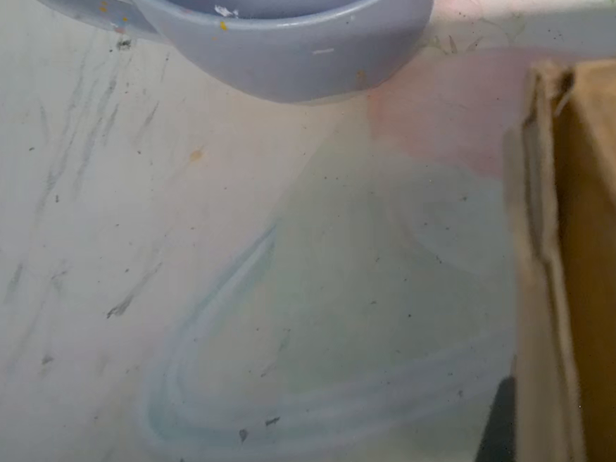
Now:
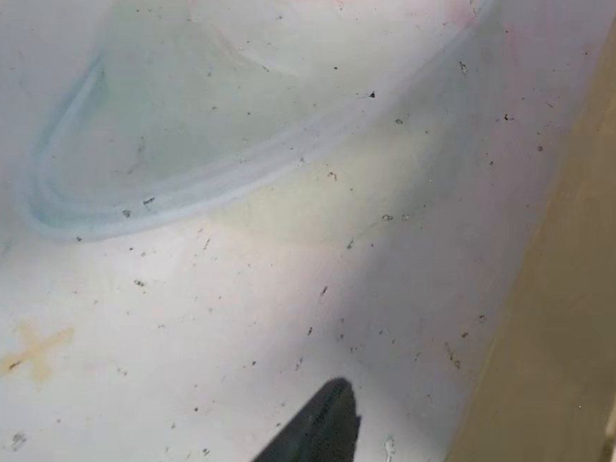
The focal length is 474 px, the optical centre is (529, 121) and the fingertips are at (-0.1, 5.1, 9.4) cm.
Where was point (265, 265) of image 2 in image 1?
out of view
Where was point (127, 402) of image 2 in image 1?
out of view
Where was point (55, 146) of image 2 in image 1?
[201, 327]
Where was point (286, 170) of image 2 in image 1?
[438, 405]
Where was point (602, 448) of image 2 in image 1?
out of view
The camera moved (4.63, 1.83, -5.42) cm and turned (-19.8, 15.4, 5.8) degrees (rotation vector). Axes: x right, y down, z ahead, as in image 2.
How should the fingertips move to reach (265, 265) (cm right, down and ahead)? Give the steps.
In image 1: out of view, so can't triangulate
Depth ≈ 22.6 cm
Right of the camera ≈ -12.6 cm
Down from the camera ≈ 6.3 cm
From the fingertips = (right, down, depth) − fingertips = (-12.6, 6.3, 22.6) − (-0.1, 5.1, 9.4) = (-12.5, 1.2, 13.2) cm
Between the fingers? no
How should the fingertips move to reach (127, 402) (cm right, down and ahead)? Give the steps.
In image 1: out of view, so can't triangulate
Depth ≈ 19.9 cm
Right of the camera ≈ -16.9 cm
Down from the camera ≈ 10.9 cm
From the fingertips = (right, down, depth) − fingertips = (-16.9, 10.9, 19.9) − (-0.1, 5.1, 9.4) = (-16.8, 5.8, 10.5) cm
Between the fingers? no
